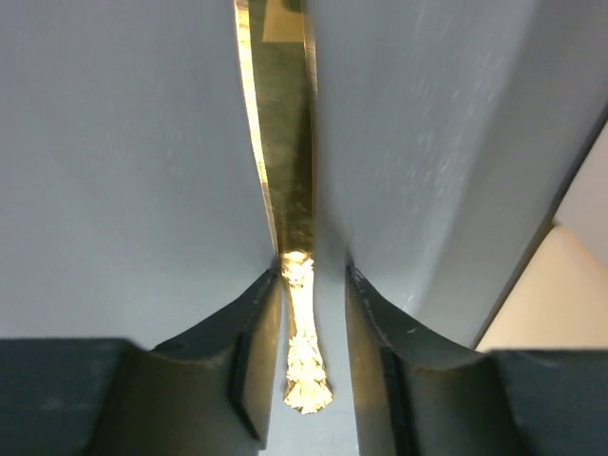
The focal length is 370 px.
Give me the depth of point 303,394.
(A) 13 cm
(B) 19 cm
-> B
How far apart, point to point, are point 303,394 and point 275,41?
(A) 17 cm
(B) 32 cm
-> A
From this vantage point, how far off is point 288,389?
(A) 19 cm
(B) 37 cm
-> A
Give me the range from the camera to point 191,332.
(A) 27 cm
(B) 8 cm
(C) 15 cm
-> B
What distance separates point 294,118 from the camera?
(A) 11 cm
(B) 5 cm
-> A
